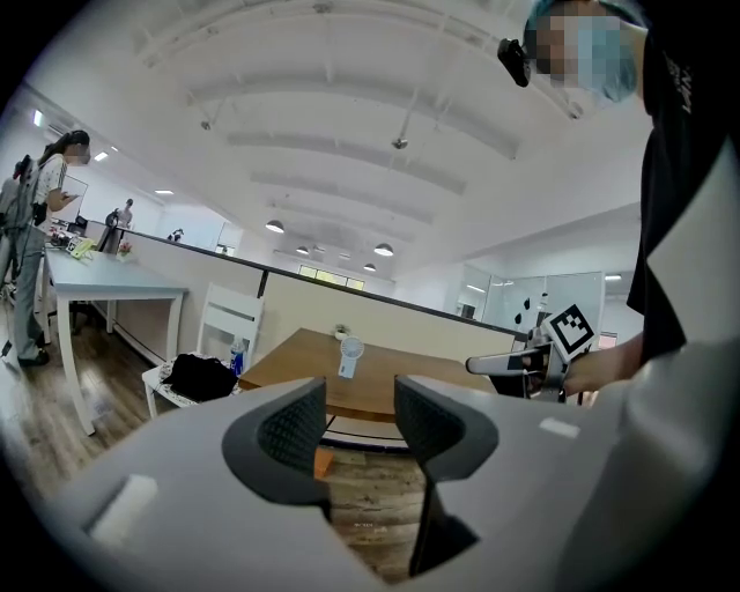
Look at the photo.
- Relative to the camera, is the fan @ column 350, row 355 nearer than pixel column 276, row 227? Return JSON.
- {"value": true}
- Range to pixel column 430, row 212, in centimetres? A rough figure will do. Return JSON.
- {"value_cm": 417}
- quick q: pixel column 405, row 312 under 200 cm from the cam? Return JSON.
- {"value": true}
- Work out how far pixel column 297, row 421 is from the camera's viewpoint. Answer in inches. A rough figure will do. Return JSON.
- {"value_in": 3}
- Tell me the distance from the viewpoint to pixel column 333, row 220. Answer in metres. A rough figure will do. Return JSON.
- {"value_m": 5.34}
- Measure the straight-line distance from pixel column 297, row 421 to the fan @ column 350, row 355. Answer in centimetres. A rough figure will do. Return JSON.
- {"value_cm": 46}
